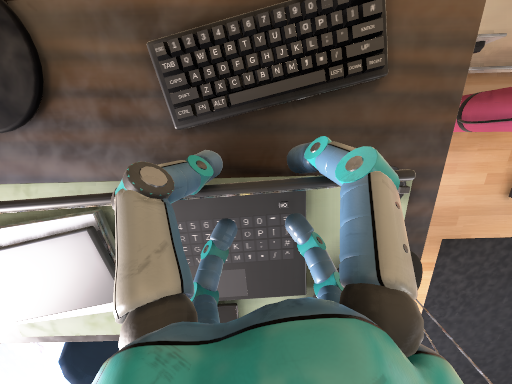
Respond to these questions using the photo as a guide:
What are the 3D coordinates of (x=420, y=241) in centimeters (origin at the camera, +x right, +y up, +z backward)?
(30.6, -9.2, -36.3)

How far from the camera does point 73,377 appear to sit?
437 millimetres

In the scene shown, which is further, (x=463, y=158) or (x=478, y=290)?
(x=478, y=290)

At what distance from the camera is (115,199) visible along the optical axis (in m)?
0.059

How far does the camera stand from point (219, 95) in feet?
0.881

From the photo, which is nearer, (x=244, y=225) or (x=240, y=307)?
(x=244, y=225)

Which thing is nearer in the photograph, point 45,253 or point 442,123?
point 442,123

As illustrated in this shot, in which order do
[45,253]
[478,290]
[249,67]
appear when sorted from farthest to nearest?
1. [478,290]
2. [45,253]
3. [249,67]

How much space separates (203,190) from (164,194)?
0.033 metres

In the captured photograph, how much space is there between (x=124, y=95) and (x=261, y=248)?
32.5cm

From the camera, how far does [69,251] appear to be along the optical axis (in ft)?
1.064

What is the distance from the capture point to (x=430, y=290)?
51.85 inches

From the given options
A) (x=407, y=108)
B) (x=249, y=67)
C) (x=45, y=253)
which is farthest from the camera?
(x=45, y=253)

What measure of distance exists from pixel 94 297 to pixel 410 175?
0.489 meters

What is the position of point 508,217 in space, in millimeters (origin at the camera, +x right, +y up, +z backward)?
(1512, -153, -1170)

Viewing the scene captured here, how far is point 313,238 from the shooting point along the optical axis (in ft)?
0.409

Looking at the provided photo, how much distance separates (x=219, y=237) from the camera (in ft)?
0.423

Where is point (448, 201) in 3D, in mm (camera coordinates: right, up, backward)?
(1122, -55, -1139)

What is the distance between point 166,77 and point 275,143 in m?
0.177

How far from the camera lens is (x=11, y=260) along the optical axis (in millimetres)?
329

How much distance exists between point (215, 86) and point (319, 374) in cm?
29.1

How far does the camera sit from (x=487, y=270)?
4.176ft

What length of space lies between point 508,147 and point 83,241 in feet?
5.989
